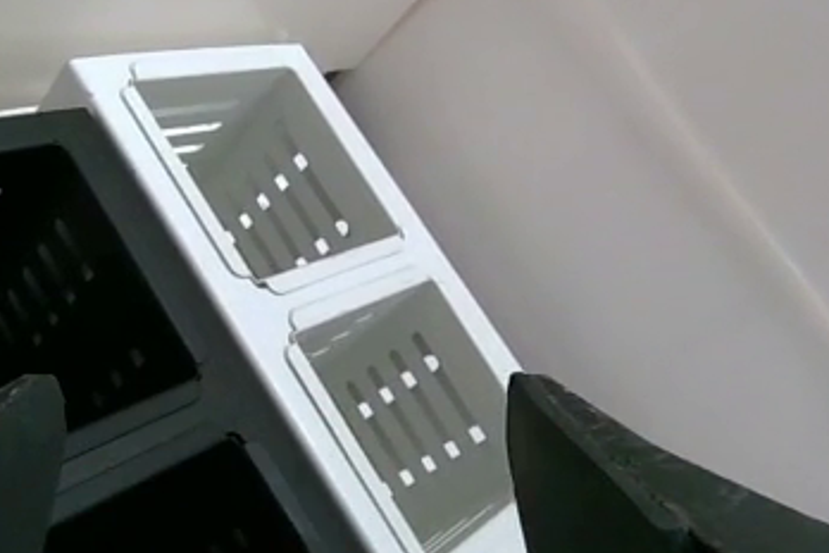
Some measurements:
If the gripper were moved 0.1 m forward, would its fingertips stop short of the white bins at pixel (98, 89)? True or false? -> True.
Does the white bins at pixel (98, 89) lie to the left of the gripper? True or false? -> True.
